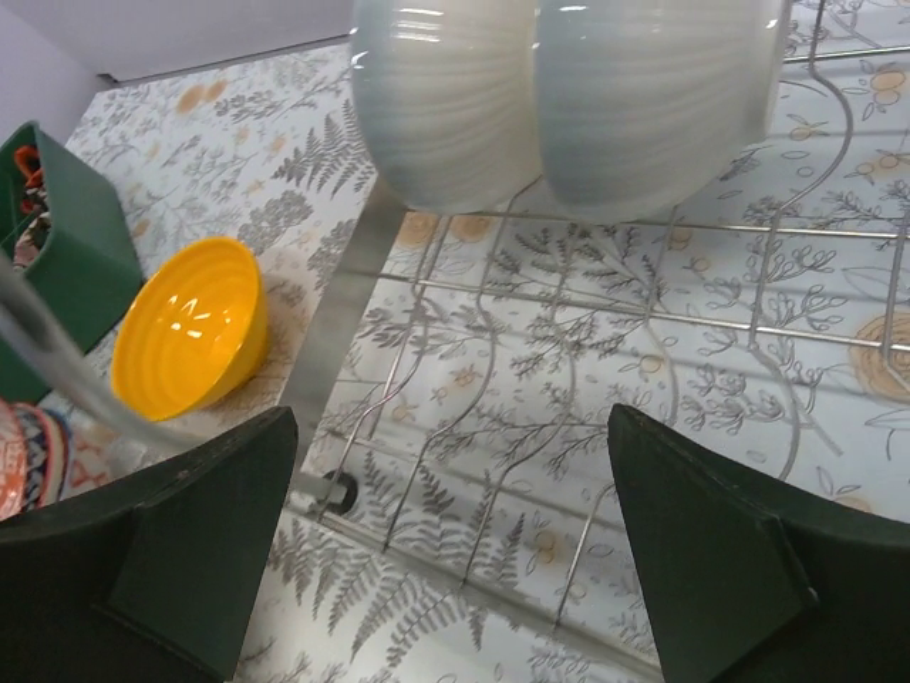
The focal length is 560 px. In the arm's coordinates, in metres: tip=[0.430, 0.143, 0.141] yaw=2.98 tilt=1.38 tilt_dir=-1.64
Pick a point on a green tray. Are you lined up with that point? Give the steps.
Green tray: pixel (87, 273)
Spot straight below the gripper: (575, 507)
Offset right in the image ≈ -0.353 m
Offset up in the image ≈ 0.201 m
Image right, in the arm's axes = (cos(yaw), sin(yaw)) = (cos(2.98), sin(2.98)) = (-0.987, 0.161)
Image up, in the arm's axes = (-sin(yaw), cos(yaw)) = (-0.161, -0.987)
Move = offset right · image right + offset up · image up = -0.353 · (-0.987, 0.161) + 0.201 · (-0.161, -0.987) = (0.316, -0.255) m
Target = tip + move = (0.430, 0.143) + (0.316, -0.255) = (0.746, -0.112) m
Distance to move = √(0.316² + (-0.255)²) = 0.406 m
Lined up (within 0.02 m)? 0.406 ≥ 0.02, so no
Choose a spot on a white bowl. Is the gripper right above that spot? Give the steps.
White bowl: pixel (656, 88)
Spot straight below the gripper: (575, 507)
Offset right in the image ≈ 0.069 m
Offset up in the image ≈ 0.093 m
Image right, in the arm's axes = (cos(yaw), sin(yaw)) = (cos(2.98), sin(2.98)) = (-0.987, 0.161)
Image up, in the arm's axes = (-sin(yaw), cos(yaw)) = (-0.161, -0.987)
Move = offset right · image right + offset up · image up = 0.069 · (-0.987, 0.161) + 0.093 · (-0.161, -0.987) = (-0.083, -0.081) m
Target = tip + move = (0.430, 0.143) + (-0.083, -0.081) = (0.347, 0.062) m
Distance to move = √((-0.083)² + (-0.081)²) = 0.116 m
Lined up (within 0.02 m)? 0.116 ≥ 0.02, so no
